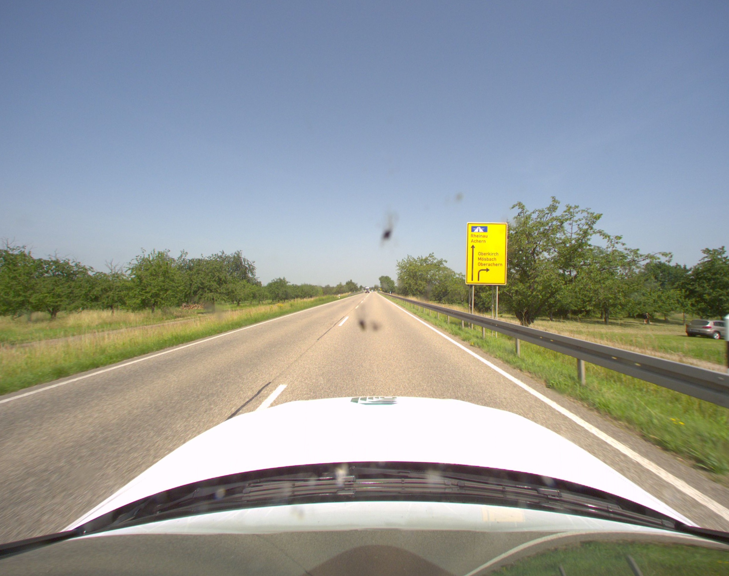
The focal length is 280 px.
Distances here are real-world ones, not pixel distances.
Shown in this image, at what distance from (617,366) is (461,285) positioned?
35.3 meters

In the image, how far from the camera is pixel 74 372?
18.0 feet

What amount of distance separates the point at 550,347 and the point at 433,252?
3868cm

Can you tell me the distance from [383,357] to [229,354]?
3.77 metres

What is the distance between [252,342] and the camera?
28.3ft

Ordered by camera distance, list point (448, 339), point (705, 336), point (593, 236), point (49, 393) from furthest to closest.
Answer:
point (705, 336) → point (593, 236) → point (448, 339) → point (49, 393)

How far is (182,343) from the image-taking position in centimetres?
852

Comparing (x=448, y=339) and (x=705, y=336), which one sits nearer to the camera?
(x=448, y=339)

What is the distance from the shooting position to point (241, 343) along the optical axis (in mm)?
8361

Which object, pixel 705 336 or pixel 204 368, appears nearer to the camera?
pixel 204 368

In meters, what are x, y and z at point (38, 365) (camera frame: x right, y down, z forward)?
(-7.97, 1.87, 7.09)

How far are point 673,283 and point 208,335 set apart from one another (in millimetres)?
52492

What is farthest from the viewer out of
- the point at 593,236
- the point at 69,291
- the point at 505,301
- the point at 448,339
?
the point at 69,291

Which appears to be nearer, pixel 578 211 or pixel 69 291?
pixel 578 211

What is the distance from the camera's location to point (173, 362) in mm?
6365

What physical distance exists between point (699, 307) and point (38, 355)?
52.9 m

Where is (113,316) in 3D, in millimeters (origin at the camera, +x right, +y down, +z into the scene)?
(-21930, 2488, 25175)

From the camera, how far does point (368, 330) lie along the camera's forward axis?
11.0 meters

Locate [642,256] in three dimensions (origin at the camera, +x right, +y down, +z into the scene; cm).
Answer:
(991, -112, 989)

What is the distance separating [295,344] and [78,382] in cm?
437

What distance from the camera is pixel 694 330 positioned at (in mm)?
24294

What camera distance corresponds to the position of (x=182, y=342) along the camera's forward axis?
8.58m

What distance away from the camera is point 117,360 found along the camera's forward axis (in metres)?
6.42
